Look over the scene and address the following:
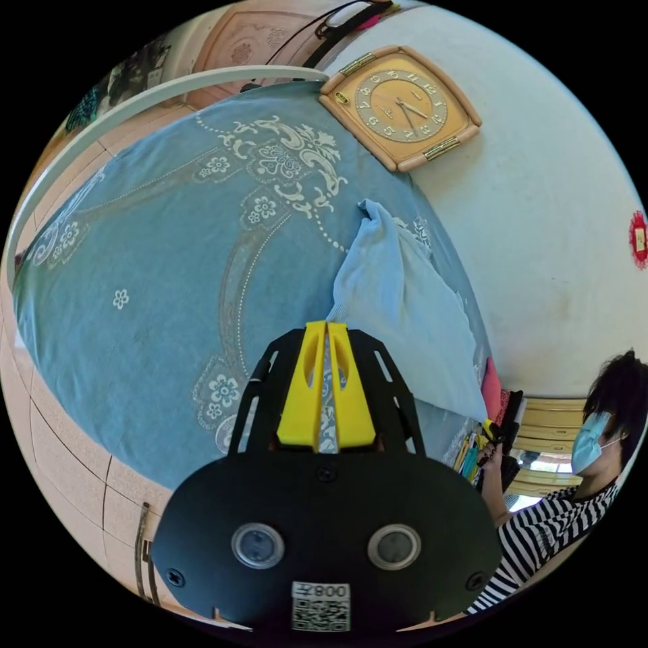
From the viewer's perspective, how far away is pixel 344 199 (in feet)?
1.000

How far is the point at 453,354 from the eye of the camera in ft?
1.610

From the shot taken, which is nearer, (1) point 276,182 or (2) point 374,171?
(1) point 276,182

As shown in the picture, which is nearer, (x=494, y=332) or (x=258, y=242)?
(x=258, y=242)

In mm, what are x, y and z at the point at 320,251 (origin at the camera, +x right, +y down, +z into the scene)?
(-9, -118, 272)

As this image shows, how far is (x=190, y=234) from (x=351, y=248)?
0.233 m

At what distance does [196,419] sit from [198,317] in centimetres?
11.5

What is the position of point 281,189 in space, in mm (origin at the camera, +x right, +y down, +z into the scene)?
(-70, -214, 237)

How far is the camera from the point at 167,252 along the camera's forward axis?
15.8 centimetres

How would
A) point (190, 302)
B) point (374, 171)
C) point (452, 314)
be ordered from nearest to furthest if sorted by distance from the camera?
point (190, 302), point (374, 171), point (452, 314)

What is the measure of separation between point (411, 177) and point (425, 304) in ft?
1.428

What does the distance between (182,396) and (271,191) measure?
29.4 cm

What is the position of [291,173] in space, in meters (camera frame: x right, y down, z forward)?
(-0.059, -0.259, 0.247)

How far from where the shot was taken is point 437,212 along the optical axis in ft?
1.749

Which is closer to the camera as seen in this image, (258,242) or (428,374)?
(258,242)

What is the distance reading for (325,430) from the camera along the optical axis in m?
0.258

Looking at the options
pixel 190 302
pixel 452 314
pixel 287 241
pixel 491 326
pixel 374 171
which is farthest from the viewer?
pixel 491 326

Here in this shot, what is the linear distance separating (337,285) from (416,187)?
0.535m

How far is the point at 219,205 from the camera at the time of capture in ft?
0.623

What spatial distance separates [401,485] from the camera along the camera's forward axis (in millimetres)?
42

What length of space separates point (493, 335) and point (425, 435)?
85.1cm

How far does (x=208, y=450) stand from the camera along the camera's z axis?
0.171 metres

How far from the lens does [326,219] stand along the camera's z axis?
280 mm
